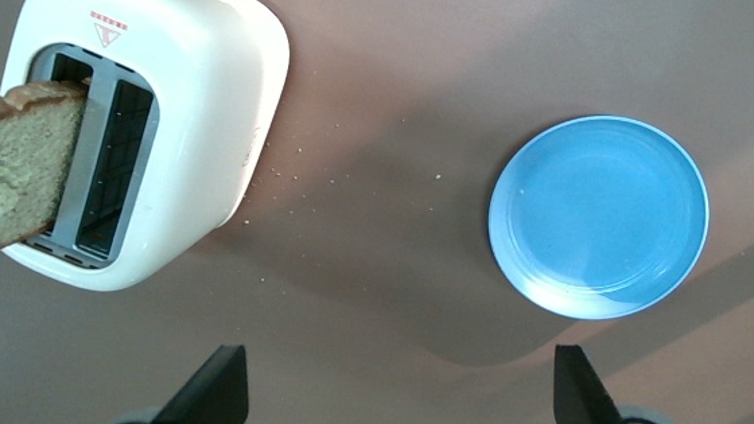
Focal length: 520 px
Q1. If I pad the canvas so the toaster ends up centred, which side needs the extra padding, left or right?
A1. Left

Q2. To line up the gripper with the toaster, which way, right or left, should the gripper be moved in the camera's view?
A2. Left

